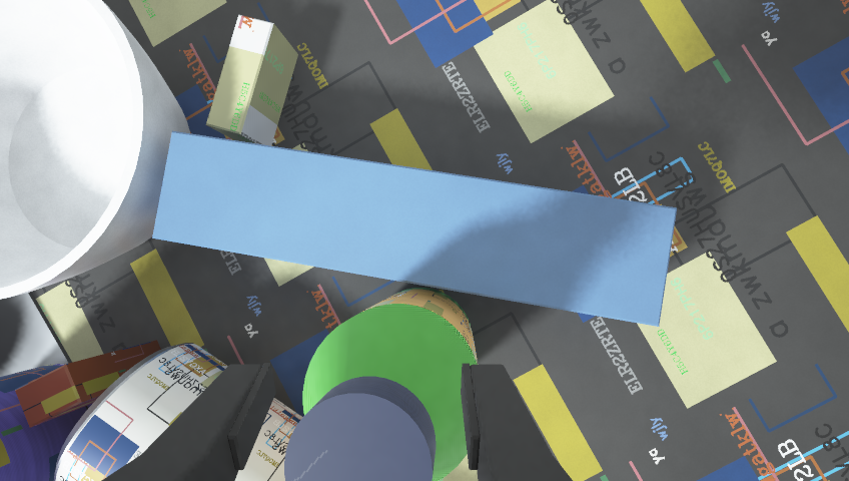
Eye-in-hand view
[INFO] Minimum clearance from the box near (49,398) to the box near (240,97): 12 cm
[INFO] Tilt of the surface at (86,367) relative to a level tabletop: 90°
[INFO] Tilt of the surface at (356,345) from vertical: 26°
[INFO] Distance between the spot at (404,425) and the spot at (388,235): 10 cm
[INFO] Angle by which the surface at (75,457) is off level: 4°
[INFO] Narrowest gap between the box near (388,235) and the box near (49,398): 7 cm
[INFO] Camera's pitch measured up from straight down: 5°
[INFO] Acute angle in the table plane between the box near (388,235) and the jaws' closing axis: 9°
